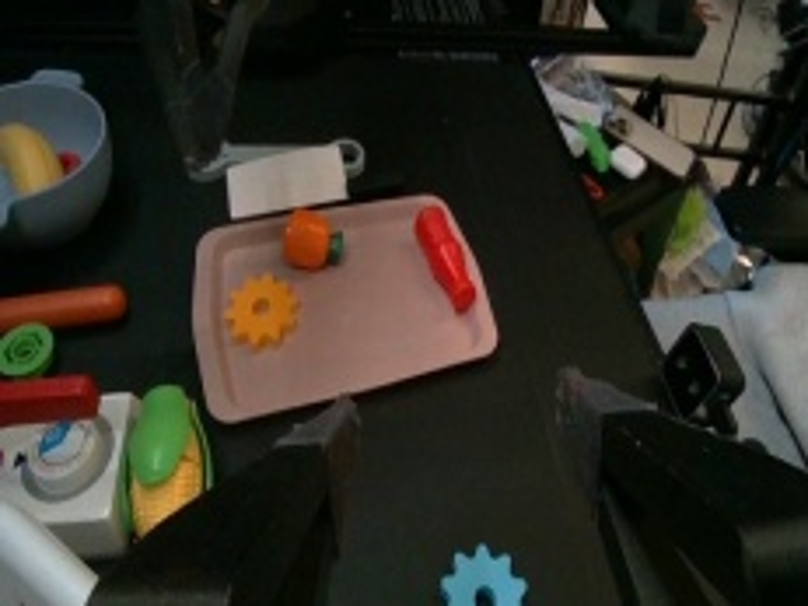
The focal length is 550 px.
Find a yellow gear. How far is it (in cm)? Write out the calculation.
Position in the image: (260, 310)
Endpoints: (233, 298), (293, 328)
Apparent span = √((293 - 233)² + (328 - 298)²) = 67 px
Physical span ≈ 5.3 cm
Distance from the camera = focal length · physical span / apparent span = 550 · 5.3 / 67 = 43.5 cm
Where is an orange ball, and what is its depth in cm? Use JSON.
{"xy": [313, 236], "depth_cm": 45.2}
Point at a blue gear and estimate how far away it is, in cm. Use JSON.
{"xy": [487, 600], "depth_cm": 33.4}
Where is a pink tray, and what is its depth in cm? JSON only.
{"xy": [386, 345], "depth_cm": 43.4}
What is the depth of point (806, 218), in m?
0.769
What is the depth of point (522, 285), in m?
0.492
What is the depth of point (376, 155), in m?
0.564
